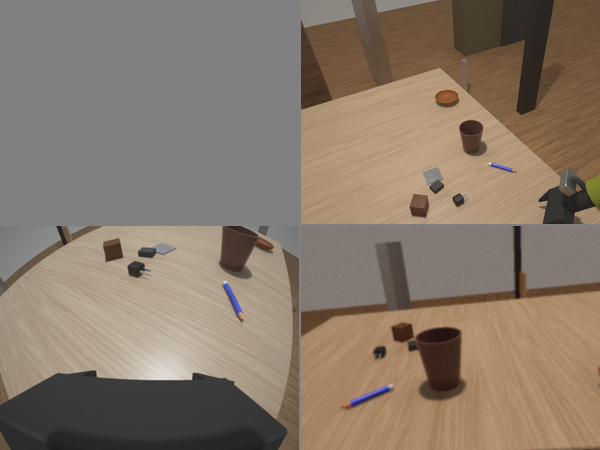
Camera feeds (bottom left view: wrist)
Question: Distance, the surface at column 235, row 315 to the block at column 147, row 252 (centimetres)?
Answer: 24.2 cm

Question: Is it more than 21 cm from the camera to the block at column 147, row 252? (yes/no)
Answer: Yes

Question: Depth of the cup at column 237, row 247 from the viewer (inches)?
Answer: 8.9 in

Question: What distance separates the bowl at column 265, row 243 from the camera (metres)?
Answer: 0.393 m

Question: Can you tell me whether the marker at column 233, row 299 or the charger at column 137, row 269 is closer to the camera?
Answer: The marker

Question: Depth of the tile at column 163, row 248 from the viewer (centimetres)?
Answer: 34.4 cm

